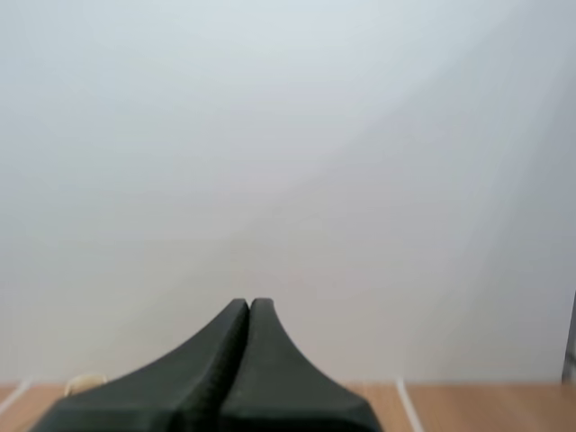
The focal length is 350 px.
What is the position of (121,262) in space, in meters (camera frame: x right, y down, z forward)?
(-0.254, 0.065, 0.522)

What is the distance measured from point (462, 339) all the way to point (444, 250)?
0.497ft

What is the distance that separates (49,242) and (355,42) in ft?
1.702

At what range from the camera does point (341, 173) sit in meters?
0.482

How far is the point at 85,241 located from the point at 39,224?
0.230ft

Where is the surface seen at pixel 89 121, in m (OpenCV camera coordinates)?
(-0.272, -0.134, 0.469)

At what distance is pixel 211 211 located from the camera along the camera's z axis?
499 mm

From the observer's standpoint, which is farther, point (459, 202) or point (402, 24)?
point (459, 202)

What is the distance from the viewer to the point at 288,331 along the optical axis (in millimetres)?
541

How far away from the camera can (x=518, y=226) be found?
494 millimetres

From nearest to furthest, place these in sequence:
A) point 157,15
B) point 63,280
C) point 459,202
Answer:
point 157,15, point 459,202, point 63,280

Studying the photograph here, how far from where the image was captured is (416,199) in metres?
0.488

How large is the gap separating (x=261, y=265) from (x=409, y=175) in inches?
9.74

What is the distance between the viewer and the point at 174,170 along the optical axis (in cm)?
48.6

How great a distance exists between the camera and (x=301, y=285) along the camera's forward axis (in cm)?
52.3

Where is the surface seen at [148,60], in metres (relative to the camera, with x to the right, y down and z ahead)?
(-0.183, -0.205, 0.445)

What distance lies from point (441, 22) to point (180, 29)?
1.081 ft

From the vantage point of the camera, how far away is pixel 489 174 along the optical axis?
47.8 cm

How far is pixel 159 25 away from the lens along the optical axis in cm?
43.3

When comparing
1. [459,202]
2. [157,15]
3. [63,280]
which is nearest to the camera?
[157,15]

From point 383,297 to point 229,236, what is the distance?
0.248 meters

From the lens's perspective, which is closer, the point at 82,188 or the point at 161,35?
the point at 161,35
